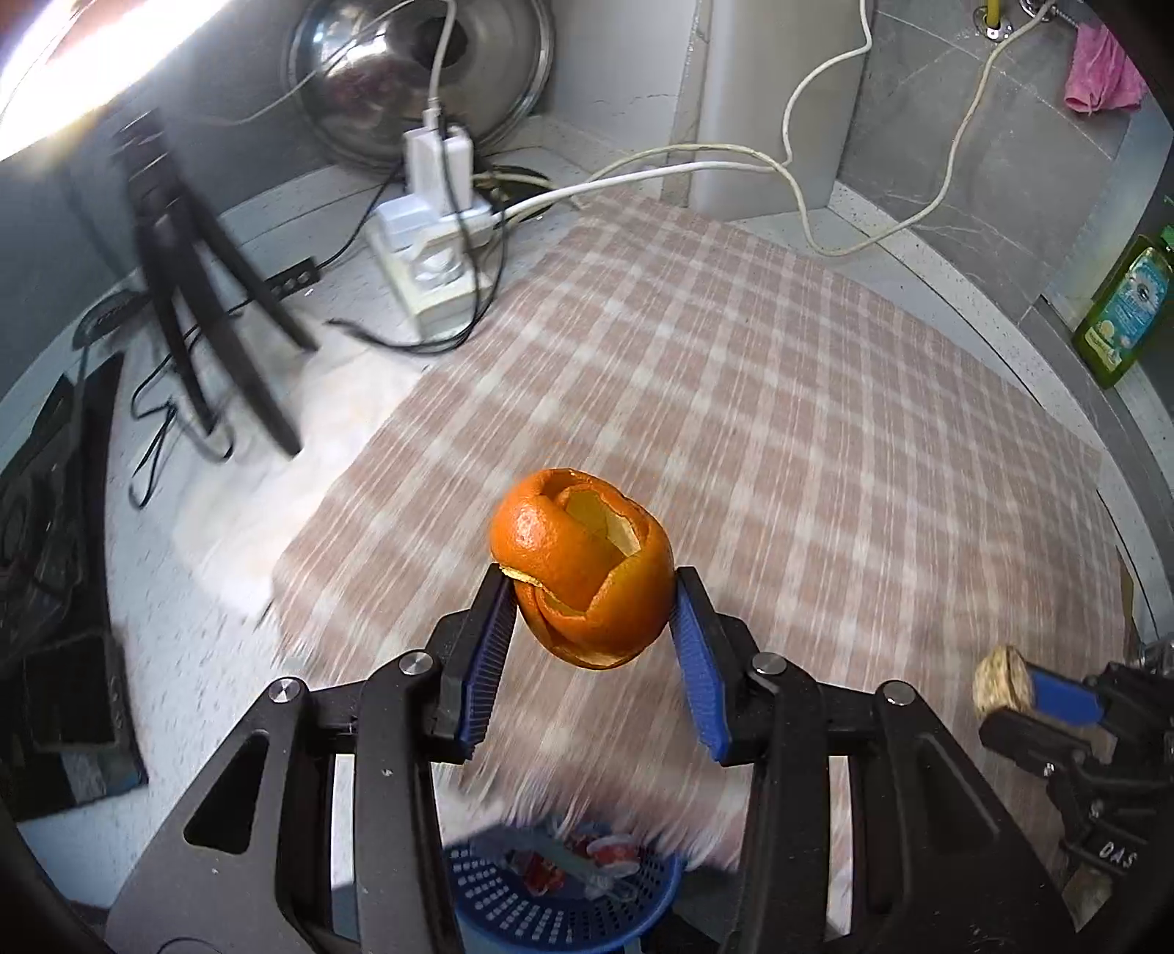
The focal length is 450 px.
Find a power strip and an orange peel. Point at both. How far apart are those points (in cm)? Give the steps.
Power strip: at (433, 265), depth ≈ 24.9 cm
Orange peel: at (583, 568), depth ≈ 9.9 cm
Offset in the image plane ≈ 17.4 cm
Depth offset = 24.9 - 9.9 = 15.0 cm
Distance = √(offset in the image plane² + depth offset²) = √(17.4² + 15.0²) = 23.0 cm
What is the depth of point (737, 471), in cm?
23.1
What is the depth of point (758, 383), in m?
0.267
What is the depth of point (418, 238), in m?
0.242
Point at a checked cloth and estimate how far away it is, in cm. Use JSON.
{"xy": [770, 411], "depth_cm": 25.6}
